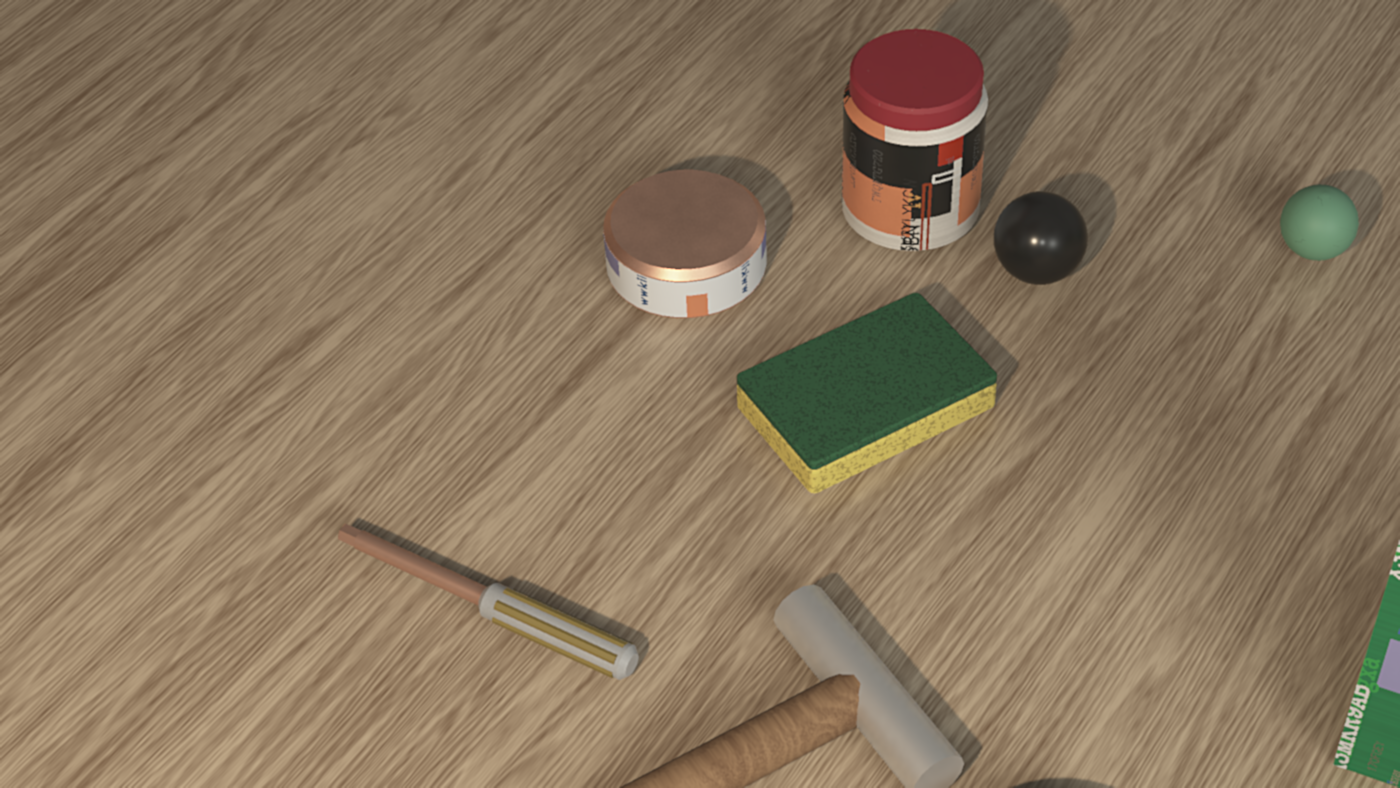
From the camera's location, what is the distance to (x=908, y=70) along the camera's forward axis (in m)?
1.178

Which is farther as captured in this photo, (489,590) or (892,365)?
(892,365)

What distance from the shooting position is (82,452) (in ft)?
3.776

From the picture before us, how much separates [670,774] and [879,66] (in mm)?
400

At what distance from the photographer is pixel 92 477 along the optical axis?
1.139 m

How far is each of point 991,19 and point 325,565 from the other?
0.535 metres

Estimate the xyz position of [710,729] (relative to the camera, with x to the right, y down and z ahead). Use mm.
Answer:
(5, 149, 1025)

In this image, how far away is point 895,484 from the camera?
111.9cm

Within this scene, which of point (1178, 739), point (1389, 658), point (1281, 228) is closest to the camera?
point (1389, 658)

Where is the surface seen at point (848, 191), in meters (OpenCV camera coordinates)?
(0.079, -0.107, 1.223)

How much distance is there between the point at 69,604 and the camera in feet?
3.561

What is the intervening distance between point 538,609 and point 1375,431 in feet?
1.381

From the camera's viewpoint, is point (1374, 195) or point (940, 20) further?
point (940, 20)

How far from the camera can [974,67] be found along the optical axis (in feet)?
3.865

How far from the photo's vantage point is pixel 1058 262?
46.44 inches

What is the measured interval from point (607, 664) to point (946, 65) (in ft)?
1.196

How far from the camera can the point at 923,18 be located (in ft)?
4.482

